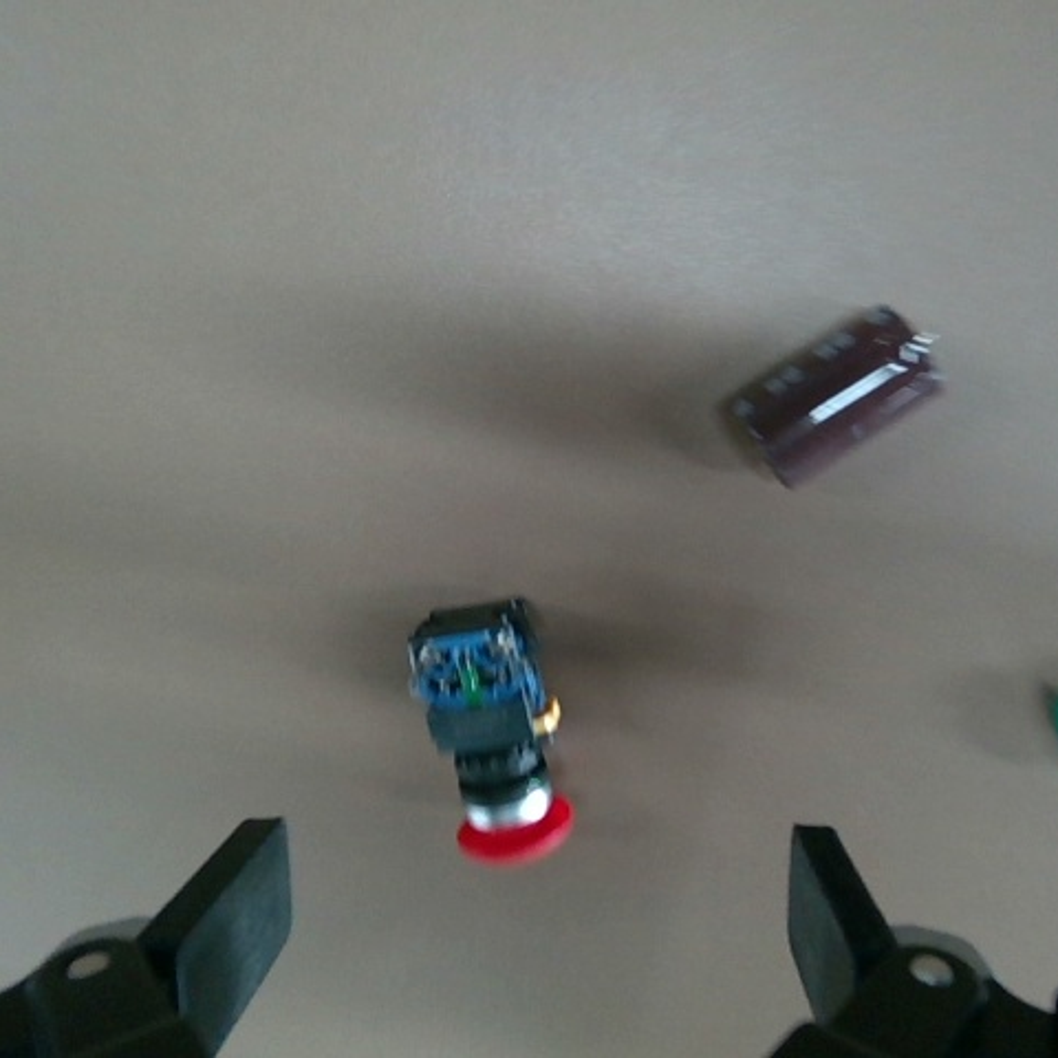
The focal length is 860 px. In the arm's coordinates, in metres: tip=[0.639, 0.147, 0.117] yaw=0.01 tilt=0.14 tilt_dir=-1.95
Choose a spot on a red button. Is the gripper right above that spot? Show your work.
Red button: at (486, 726)
Going straight down, the gripper lands at: (586, 624)
Gap right in the image: about -0.029 m
Gap up in the image: about -0.024 m
Image right, in the arm's axes = (cos(yaw), sin(yaw)) = (cos(0.01), sin(0.01)) = (1.000, 0.010)
Image up, in the arm's axes = (-sin(yaw), cos(yaw)) = (-0.010, 1.000)
Move = gap right * image right + gap up * image up = -0.029 * (1.000, 0.010) + (-0.024) * (-0.010, 1.000) = (-0.029, -0.024) m
Goal = tip + move = (0.639, 0.147) + (-0.029, -0.024) = (0.610, 0.123) m
Length of the move = sqrt((-0.029)^2 + (-0.024)^2) = 0.038 m
Lined up (within 0.02 m)? 0.038 >= 0.02, so no
